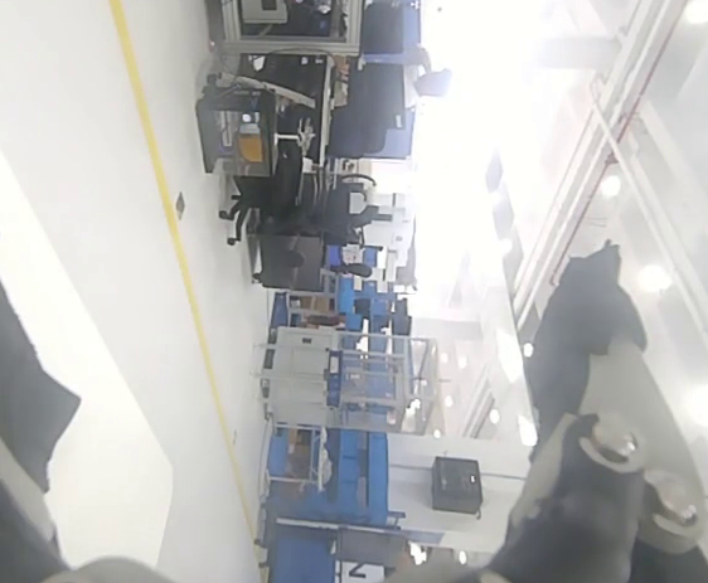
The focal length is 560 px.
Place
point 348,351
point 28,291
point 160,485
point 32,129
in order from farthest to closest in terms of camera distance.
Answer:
point 348,351 > point 32,129 > point 160,485 > point 28,291

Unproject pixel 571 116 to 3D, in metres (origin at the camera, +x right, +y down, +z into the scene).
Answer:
(2.565, -2.170, 7.004)

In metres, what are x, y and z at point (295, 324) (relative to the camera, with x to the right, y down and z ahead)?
(-0.650, 0.305, 5.774)

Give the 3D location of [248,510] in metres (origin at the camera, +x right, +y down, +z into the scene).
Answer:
(-1.024, 1.986, 5.322)

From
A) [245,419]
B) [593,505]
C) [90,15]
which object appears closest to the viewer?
[593,505]

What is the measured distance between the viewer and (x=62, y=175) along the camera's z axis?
169.7 centimetres

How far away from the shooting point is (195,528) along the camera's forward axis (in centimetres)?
359.8

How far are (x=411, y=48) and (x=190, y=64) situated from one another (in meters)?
1.61

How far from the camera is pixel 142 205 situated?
92.63 inches

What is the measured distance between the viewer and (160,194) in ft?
8.41

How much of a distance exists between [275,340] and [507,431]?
2906 mm

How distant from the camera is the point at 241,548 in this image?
197.58 inches

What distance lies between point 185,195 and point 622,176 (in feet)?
18.16

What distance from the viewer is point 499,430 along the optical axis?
6.73m

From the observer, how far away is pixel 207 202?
3.29m

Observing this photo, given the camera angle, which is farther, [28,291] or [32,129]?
[32,129]

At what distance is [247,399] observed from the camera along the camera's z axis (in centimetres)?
489.4

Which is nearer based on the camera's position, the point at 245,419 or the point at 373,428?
the point at 245,419

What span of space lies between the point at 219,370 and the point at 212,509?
959 mm

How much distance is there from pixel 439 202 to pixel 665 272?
2414 millimetres

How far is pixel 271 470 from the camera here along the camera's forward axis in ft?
18.32

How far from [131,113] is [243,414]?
10.147ft

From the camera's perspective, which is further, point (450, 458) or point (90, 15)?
point (450, 458)
